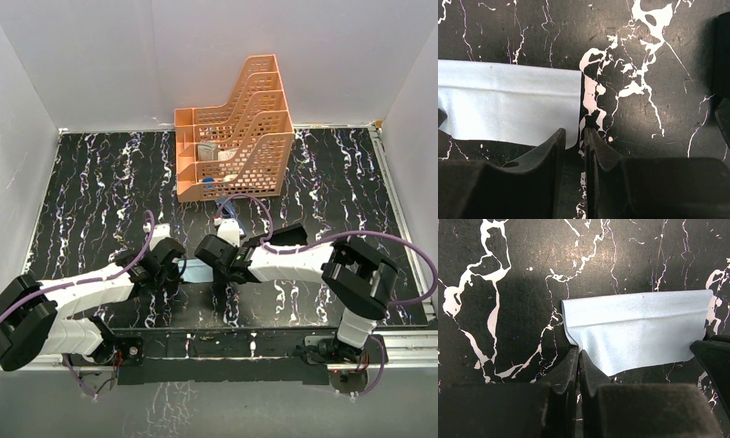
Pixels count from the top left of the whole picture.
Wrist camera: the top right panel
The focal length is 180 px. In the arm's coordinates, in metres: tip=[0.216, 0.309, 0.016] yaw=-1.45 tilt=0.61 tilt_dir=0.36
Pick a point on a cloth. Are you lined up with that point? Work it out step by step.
Cloth: pixel (511, 105)
Going straight down, the gripper lands at: (575, 129)
Gap right in the image ≈ -0.054 m
Gap up in the image ≈ 0.020 m
Image right, in the arm's axes = (cos(yaw), sin(yaw)) = (cos(-1.45), sin(-1.45)) = (0.121, -0.993)
Image up, in the arm's axes = (-sin(yaw), cos(yaw)) = (0.993, 0.121)
Move = gap right * image right + gap up * image up = -0.054 * (0.121, -0.993) + 0.020 * (0.993, 0.121) = (0.013, 0.056) m
Goal = tip + move = (0.216, 0.309) + (0.013, 0.056) = (0.229, 0.365) m
Length of the move = sqrt(0.013^2 + 0.056^2) = 0.057 m
Lined up (within 0.02 m)? 0.057 >= 0.02, so no
